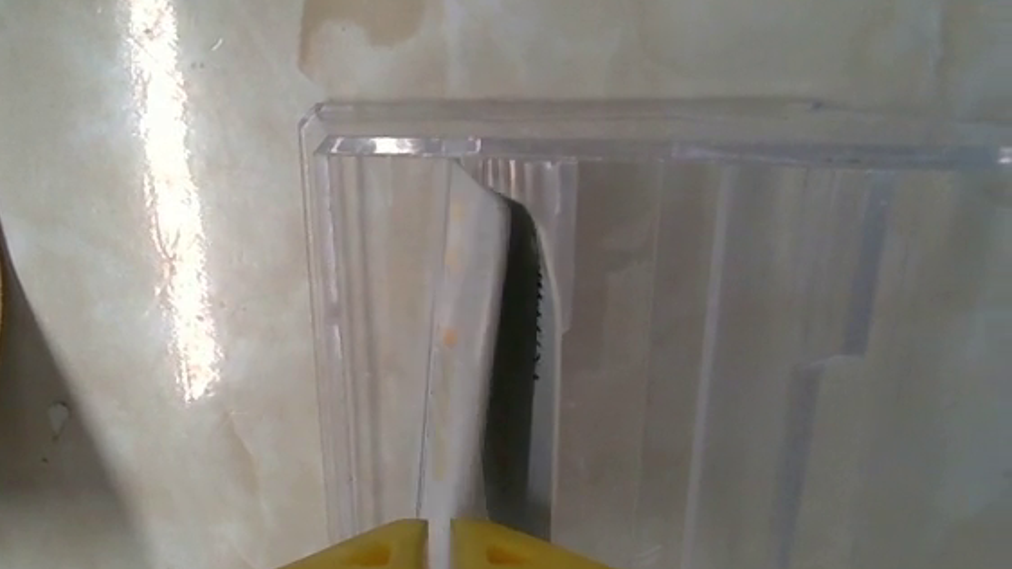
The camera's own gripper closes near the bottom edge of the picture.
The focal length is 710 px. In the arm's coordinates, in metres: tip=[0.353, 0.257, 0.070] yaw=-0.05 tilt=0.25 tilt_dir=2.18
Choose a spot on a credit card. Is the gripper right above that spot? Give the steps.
Credit card: at (474, 368)
Spot straight below the gripper: (480, 382)
Offset right in the image ≈ 0.001 m
Offset up in the image ≈ 0.015 m
Image right, in the arm's axes = (cos(yaw), sin(yaw)) = (cos(-0.05), sin(-0.05)) = (0.999, -0.050)
Image up, in the arm's axes = (-sin(yaw), cos(yaw)) = (0.050, 0.999)
Move = offset right × image right + offset up × image up = 0.001 × (0.999, -0.050) + 0.015 × (0.050, 0.999) = (0.002, 0.015) m
New position = tip + move = (0.353, 0.257) + (0.002, 0.015) = (0.355, 0.272) m
Distance to move = √(0.002² + 0.015²) = 0.015 m
Lined up (within 0.02 m)? 0.015 < 0.02, so yes
